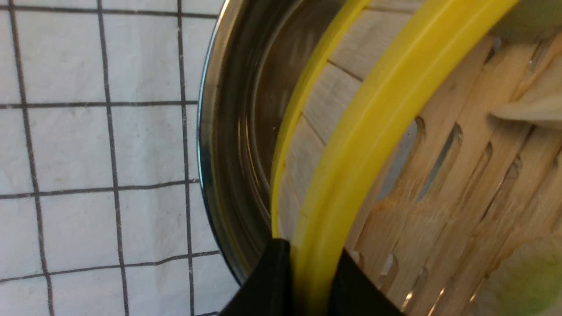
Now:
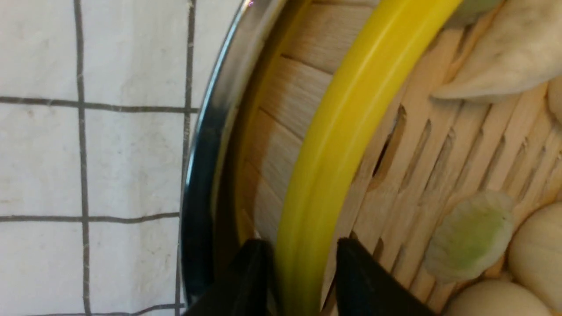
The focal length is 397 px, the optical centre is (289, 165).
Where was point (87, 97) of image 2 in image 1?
[112, 98]
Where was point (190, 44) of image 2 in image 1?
[181, 56]
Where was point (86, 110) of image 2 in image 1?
[112, 108]
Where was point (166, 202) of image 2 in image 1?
[174, 172]
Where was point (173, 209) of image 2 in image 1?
[180, 178]
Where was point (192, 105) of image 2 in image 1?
[186, 98]
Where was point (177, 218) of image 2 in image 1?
[184, 185]
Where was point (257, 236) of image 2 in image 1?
moved
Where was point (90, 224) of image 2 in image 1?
[120, 192]
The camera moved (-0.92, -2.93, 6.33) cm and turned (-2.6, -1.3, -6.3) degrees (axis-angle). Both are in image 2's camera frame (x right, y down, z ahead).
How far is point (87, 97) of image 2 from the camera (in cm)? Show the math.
Same point in image 1: (112, 98)
Lens distortion: small
Corrected for the turn = (112, 98) rotated by (2.6, 1.3, 6.3) degrees = (130, 61)
Parallax in x = 130 − 87 = 43 px
Pixels from centre = 130 − 289 = -159 px
Depth = (focal length × move right − pixels from centre × move ahead) ÷ parallax = (397 × (-0.92) − (-159) × 6.33) ÷ 43 = (-365.24 − (-1006.47)) ÷ 43 = 641.23 ÷ 43 = 14.9 cm
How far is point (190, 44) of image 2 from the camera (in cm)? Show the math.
Same point in image 1: (181, 56)
Lens distortion: small
Corrected for the turn = (181, 56) rotated by (2.6, 1.3, 6.3) degrees = (203, 26)
Parallax in y = 26 − 44 = -18 px
Pixels from centre = 26 − 165 = -139 px
Depth = (focal length × move down − pixels from centre × move ahead) ÷ parallax = (397 × (-2.93) − (-139) × 6.33) ÷ (-18) = (-1163.21 − (-879.87)) ÷ (-18) = -283.34 ÷ (-18) = 15.7 cm
